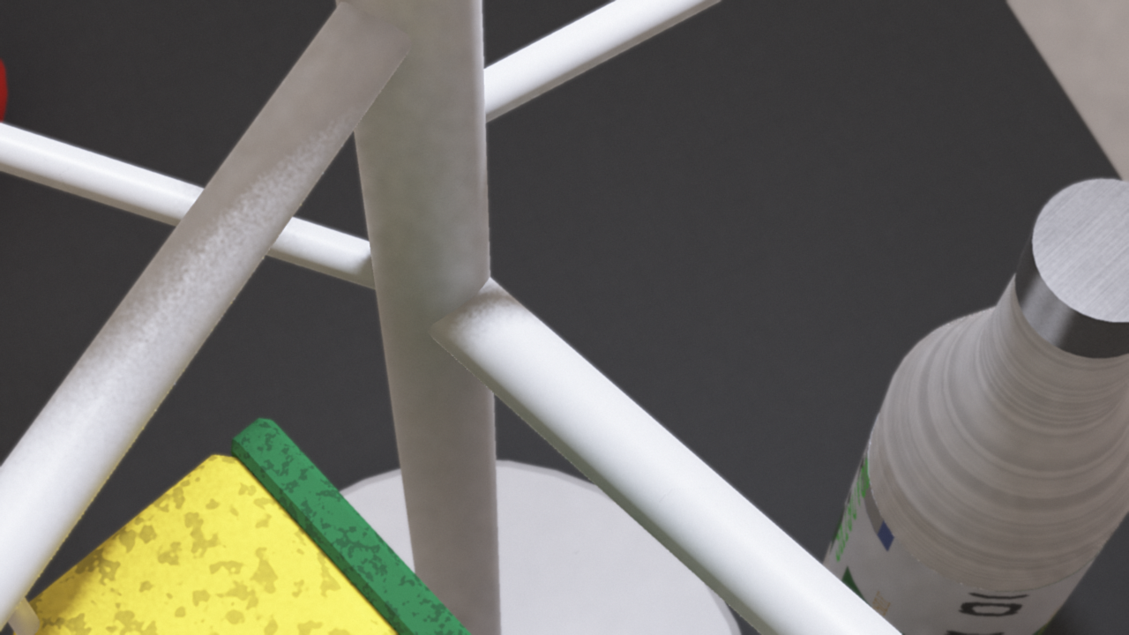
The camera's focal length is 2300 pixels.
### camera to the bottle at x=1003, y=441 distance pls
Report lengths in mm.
479 mm

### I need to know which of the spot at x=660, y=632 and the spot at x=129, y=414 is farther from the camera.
the spot at x=660, y=632

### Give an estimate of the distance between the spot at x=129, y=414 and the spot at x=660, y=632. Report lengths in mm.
389 mm

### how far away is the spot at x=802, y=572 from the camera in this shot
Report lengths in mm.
318 mm

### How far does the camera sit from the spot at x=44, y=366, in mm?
668 mm

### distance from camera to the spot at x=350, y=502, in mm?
637 mm

